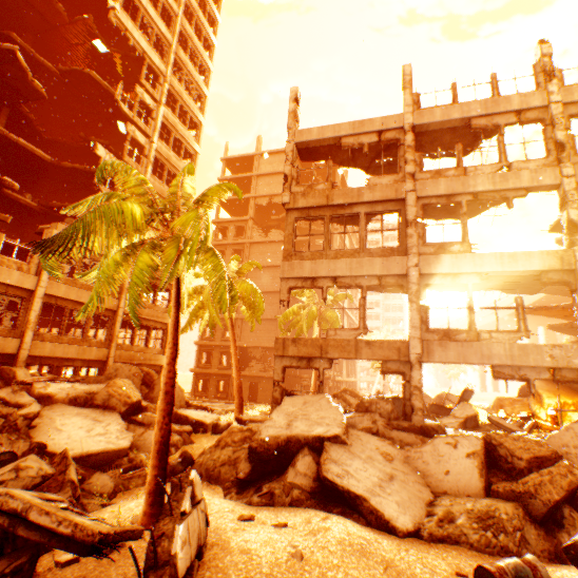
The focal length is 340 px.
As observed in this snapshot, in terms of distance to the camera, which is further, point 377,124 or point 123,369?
point 123,369

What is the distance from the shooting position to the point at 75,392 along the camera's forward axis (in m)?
13.7

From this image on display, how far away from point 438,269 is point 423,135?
627 centimetres

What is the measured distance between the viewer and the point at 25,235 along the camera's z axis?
85.3 ft

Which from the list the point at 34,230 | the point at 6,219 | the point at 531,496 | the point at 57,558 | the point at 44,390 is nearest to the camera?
the point at 57,558

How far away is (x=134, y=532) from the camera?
18.7ft

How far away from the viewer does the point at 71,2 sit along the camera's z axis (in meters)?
24.3

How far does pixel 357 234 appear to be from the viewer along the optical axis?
59.2 meters

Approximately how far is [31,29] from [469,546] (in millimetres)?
34868

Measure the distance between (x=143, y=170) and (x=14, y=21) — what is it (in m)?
12.5

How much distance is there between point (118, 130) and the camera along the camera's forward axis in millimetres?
28089

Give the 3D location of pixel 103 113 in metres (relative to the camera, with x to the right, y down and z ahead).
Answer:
(-14.10, -13.49, 26.29)

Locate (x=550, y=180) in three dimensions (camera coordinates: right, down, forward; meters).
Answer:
(8.86, -3.68, 10.98)

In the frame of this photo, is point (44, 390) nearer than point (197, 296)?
Yes

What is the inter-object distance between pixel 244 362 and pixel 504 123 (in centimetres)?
3413

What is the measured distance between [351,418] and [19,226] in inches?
1103

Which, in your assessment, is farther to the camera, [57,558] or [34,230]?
[34,230]

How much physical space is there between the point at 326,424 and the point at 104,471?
247 inches

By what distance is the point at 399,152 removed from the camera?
13.2 metres

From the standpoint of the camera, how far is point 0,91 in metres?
21.0

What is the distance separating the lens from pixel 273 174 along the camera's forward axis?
43.0m

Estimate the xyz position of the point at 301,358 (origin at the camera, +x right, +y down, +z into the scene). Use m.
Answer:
(0.47, 2.50, 12.37)

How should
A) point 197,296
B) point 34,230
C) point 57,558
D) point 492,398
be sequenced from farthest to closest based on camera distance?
point 492,398 → point 34,230 → point 197,296 → point 57,558
